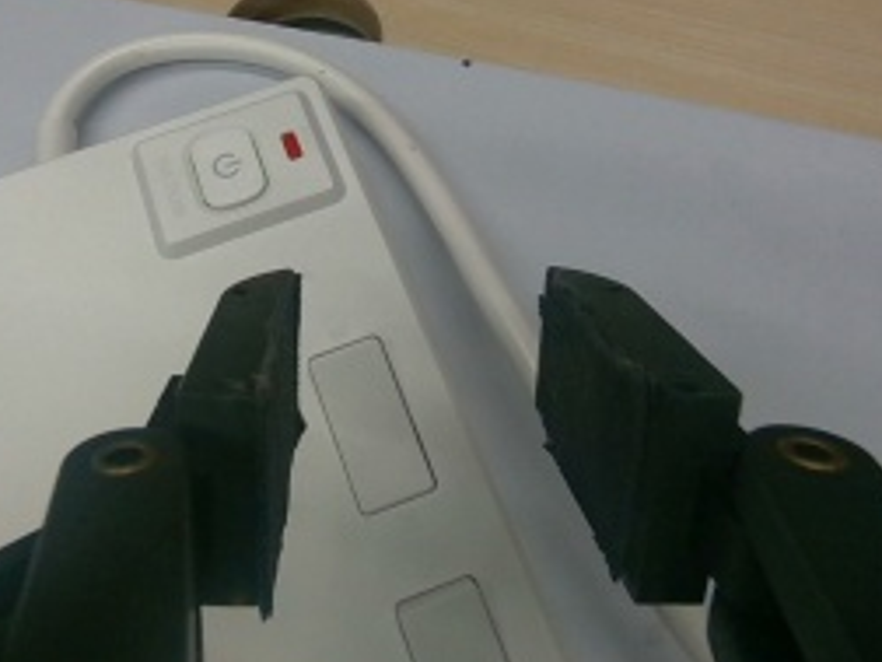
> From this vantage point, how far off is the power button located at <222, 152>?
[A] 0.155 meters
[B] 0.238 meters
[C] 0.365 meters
[A]
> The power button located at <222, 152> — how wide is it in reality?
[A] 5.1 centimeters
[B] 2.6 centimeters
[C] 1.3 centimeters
[C]
